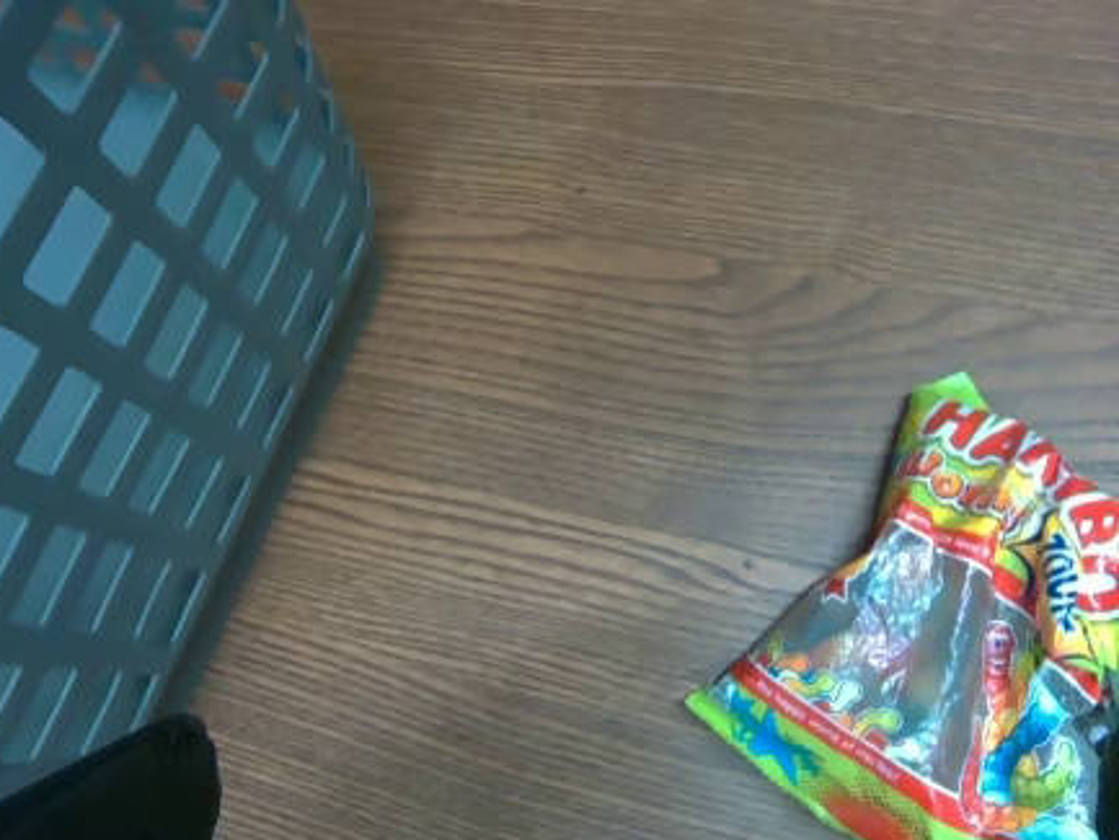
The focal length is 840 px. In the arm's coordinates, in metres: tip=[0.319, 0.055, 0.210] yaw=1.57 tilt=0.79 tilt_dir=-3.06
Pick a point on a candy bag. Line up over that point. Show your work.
Candy bag: at (910, 701)
Going straight down, the gripper lands at: (691, 762)
Error right in the image ~ 0.071 m
Error up in the image ~ 0.019 m
Image right, in the arm's axes = (cos(yaw), sin(yaw)) = (cos(1.57), sin(1.57)) = (0.001, 1.000)
Image up, in the arm's axes = (-sin(yaw), cos(yaw)) = (-1.000, 0.001)
Move = error right * image right + error up * image up = 0.071 * (0.001, 1.000) + 0.019 * (-1.000, 0.001) = (-0.019, 0.071) m
New position = tip + move = (0.319, 0.055) + (-0.019, 0.071) = (0.300, 0.126) m
Length of the move = sqrt((-0.019)**2 + 0.071**2) = 0.073 m
Lined up before moving (within 0.02 m)? 0.073 >= 0.02, so no
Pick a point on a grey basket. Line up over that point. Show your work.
Grey basket: at (94, 218)
Going straight down, the gripper lands at: (691, 762)
Error right in the image ~ -0.137 m
Error up in the image ~ 0.121 m
Image right, in the arm's axes = (cos(yaw), sin(yaw)) = (cos(1.57), sin(1.57)) = (0.001, 1.000)
Image up, in the arm's axes = (-sin(yaw), cos(yaw)) = (-1.000, 0.001)
Move = error right * image right + error up * image up = -0.137 * (0.001, 1.000) + 0.121 * (-1.000, 0.001) = (-0.121, -0.137) m
New position = tip + move = (0.319, 0.055) + (-0.121, -0.137) = (0.198, -0.082) m
Length of the move = sqrt((-0.121)**2 + (-0.137)**2) = 0.183 m
Lined up before moving (within 0.02 m)? 0.183 >= 0.02, so no
